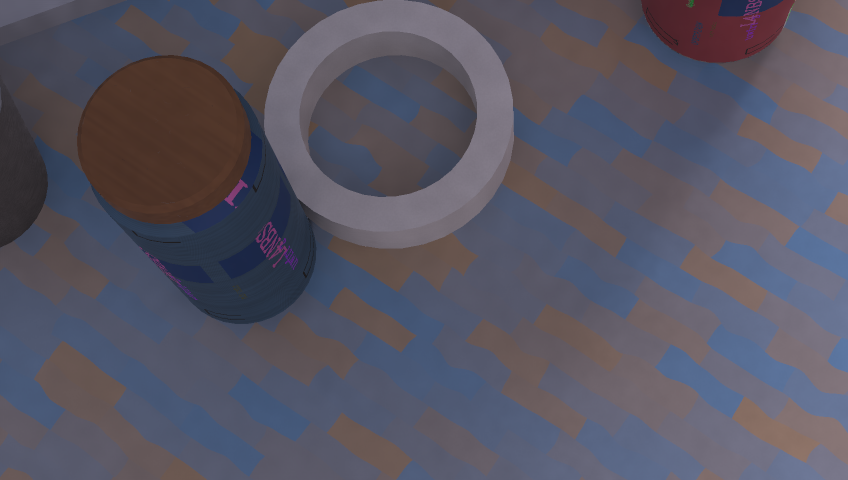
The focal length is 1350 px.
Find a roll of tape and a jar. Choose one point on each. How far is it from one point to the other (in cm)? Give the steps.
Roll of tape: pixel (356, 46), depth ≈ 58.9 cm
Jar: pixel (197, 187), depth ≈ 43.5 cm
Offset across the image ≈ 8.1 cm
Depth offset = 58.9 − 43.5 = 15.4 cm
Total distance = √(offset across the image² + depth offset²) = √(8.1² + 15.4²) = 17.4 cm
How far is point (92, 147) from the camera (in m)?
0.44
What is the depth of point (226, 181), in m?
0.44
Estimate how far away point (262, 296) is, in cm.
53.8
